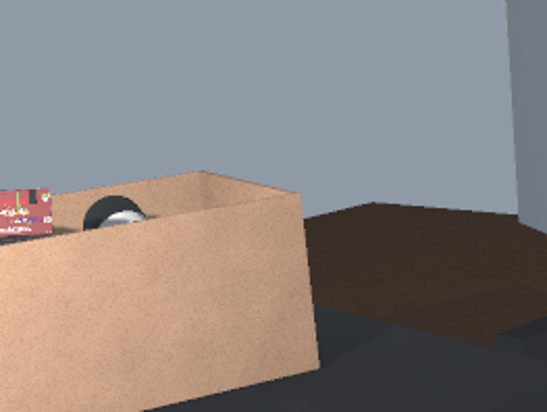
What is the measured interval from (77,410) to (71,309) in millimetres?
119

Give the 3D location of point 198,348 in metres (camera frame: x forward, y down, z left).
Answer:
(1.081, 0.168, 0.088)

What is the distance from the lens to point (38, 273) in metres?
1.004

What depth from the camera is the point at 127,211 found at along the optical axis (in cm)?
123.1

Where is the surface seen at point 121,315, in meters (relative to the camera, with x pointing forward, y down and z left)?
(1.043, 0.124, 0.173)

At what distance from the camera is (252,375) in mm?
1110

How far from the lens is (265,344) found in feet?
3.648

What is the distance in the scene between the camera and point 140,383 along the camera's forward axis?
105.9cm

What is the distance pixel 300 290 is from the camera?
112.1 cm

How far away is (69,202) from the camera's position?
4.591ft

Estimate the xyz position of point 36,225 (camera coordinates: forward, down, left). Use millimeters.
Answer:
(1035, 23, 267)

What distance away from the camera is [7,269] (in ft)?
3.252

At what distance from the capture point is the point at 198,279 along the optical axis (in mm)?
1073
